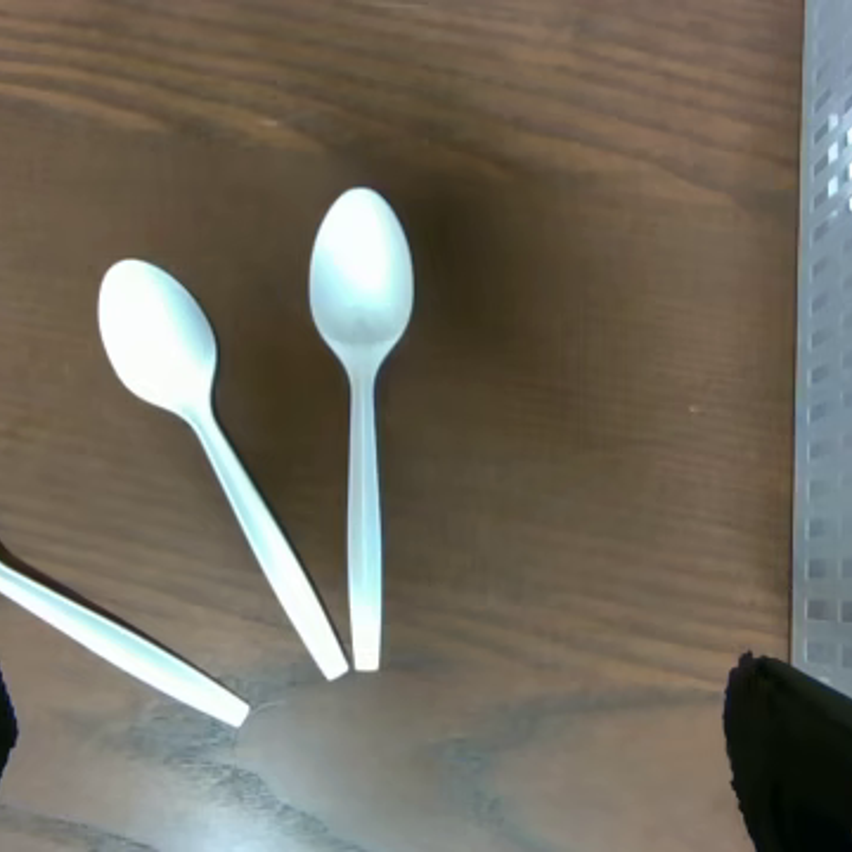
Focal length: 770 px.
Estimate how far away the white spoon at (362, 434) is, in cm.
27.4
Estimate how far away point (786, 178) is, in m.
0.30
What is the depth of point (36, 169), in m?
0.29
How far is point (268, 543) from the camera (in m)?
0.27
